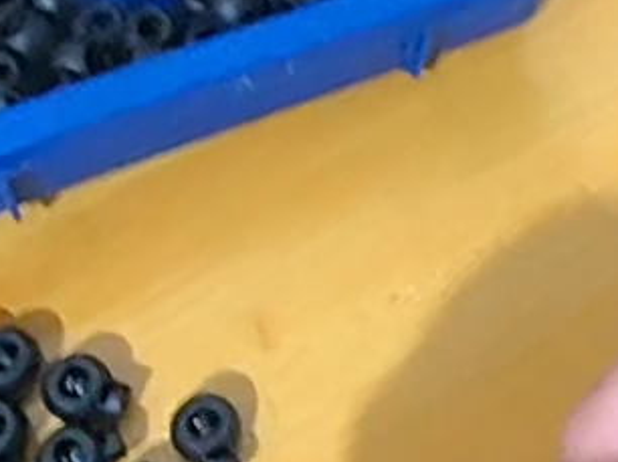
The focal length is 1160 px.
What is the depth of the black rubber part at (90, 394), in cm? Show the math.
Edges: (40, 392), (130, 392)
True size ≈ 2.3 cm
Size in pixels = 130 − 40 = 90 px
Depth = focal length × true size / size in pixels = 1160 × 2.3 / 90 = 29.6 cm
